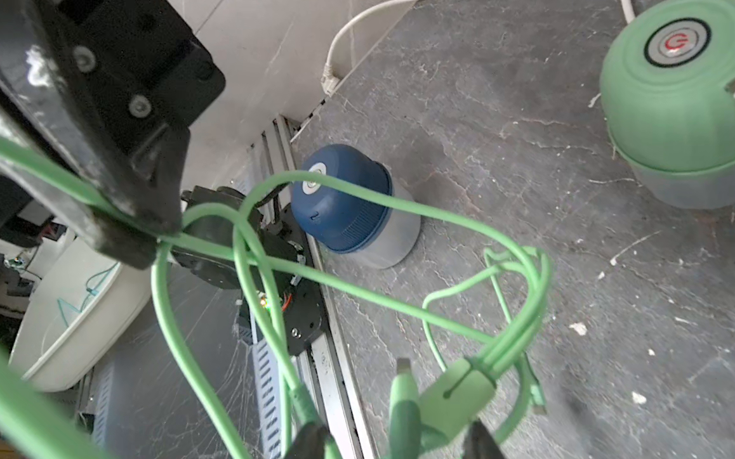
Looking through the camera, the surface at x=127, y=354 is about 77 cm away.
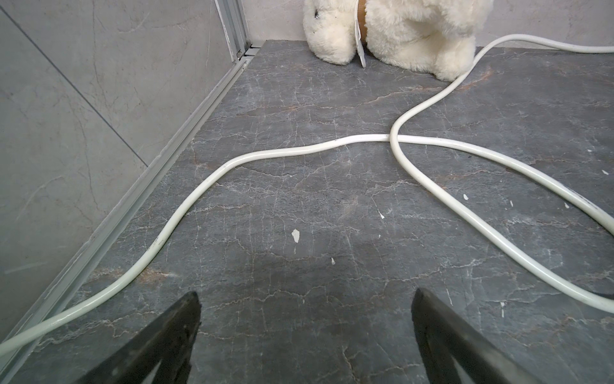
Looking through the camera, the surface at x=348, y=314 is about 14 cm away.
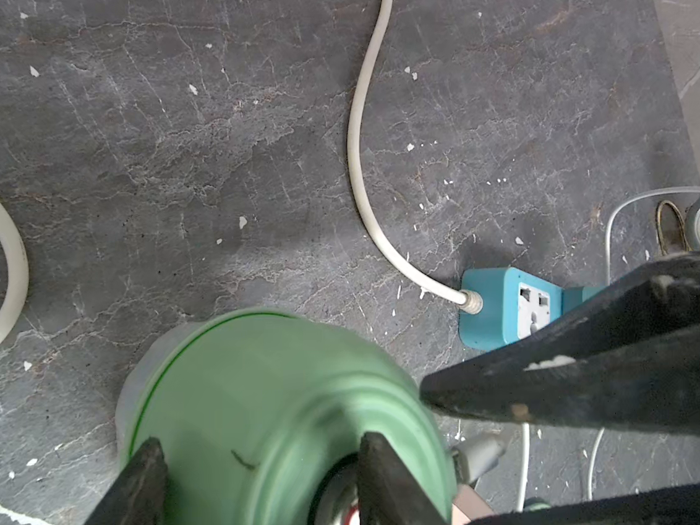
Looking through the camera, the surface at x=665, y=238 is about 52 cm away.
